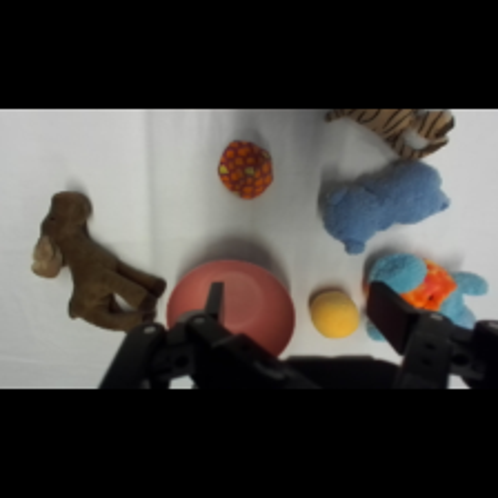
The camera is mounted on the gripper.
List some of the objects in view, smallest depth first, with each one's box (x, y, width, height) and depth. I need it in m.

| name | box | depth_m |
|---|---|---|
| striped tiger plush toy | [327, 109, 129, 51] | 0.302 |
| orange patterned ball | [218, 142, 55, 58] | 0.319 |
| blue plush bear | [325, 162, 124, 91] | 0.321 |
| blue and orange plush toy | [367, 253, 122, 89] | 0.346 |
| blue plush bear | [367, 253, 122, 89] | 0.348 |
| brown plush dog | [31, 191, 136, 140] | 0.359 |
| yellow ball | [311, 291, 49, 47] | 0.373 |
| pink bowl | [167, 260, 129, 96] | 0.422 |

